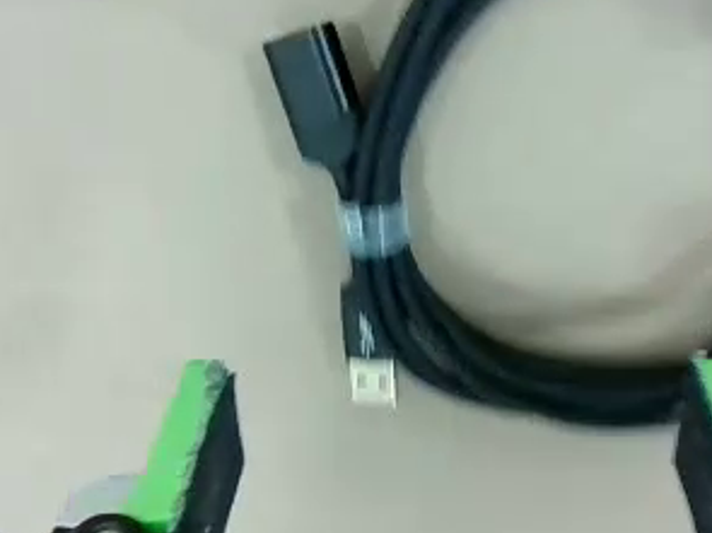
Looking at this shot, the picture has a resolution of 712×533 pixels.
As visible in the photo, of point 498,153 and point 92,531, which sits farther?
point 498,153

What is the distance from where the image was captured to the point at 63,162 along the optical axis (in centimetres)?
22.0

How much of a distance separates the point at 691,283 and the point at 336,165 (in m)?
0.103

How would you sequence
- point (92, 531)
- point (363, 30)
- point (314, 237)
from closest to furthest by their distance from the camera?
point (92, 531) < point (363, 30) < point (314, 237)

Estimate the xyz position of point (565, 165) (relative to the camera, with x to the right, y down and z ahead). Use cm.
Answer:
(5.3, -2.5, 21.5)

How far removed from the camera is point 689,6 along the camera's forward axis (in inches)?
7.82

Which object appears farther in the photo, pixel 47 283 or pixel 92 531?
pixel 47 283

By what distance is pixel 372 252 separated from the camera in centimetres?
20.5

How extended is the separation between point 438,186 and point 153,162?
0.240 ft

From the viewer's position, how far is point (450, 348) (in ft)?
0.727

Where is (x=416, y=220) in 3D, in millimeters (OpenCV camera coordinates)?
(15, -12, 222)

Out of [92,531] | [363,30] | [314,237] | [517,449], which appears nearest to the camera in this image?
[92,531]

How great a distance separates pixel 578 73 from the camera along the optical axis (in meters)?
0.206

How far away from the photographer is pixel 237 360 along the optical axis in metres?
0.239

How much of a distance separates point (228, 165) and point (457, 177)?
58 millimetres

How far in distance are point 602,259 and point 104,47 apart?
0.458ft

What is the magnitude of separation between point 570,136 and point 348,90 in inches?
2.28

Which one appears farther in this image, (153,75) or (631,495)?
(631,495)

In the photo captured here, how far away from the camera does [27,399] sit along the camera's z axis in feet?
0.812

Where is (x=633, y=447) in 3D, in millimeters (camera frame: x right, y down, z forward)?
(81, 55, 246)

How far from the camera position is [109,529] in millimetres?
107

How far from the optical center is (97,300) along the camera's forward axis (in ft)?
0.769

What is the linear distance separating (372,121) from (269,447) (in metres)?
0.104
